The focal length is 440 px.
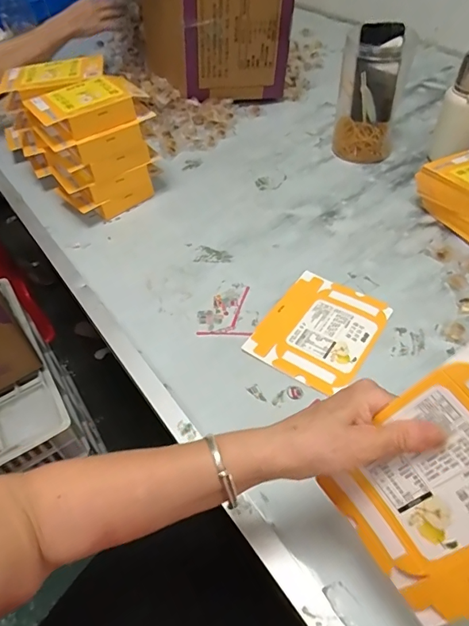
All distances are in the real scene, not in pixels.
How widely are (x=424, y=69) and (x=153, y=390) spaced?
1173 mm

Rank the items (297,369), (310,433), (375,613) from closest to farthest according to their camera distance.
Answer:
(310,433) → (375,613) → (297,369)

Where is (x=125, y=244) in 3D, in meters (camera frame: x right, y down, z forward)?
(-0.180, -0.113, 0.727)

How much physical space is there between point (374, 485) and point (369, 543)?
0.047 metres

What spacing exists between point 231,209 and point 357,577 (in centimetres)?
57.0

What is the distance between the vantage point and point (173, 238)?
2.373ft

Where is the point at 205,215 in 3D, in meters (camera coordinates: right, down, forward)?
(-0.050, -0.168, 0.761)

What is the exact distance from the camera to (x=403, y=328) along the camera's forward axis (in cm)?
57.4

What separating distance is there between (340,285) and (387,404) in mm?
341

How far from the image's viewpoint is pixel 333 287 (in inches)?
24.89

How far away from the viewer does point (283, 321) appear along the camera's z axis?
1.942ft

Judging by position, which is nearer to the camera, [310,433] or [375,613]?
[310,433]

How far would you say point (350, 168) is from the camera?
82.4 cm

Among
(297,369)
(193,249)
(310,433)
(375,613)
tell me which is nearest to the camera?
(310,433)

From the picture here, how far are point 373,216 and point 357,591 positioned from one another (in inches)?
21.45

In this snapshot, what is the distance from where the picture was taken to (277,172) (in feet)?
2.720

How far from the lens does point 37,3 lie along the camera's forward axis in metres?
1.374

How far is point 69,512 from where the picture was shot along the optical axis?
1.026 ft

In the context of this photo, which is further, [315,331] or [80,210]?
[80,210]

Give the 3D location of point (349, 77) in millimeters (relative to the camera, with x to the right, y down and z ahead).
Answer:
(204, -418, 784)

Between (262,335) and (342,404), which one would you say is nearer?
(342,404)

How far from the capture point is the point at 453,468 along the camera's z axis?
0.961 feet

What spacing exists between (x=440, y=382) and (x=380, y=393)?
4.1 cm
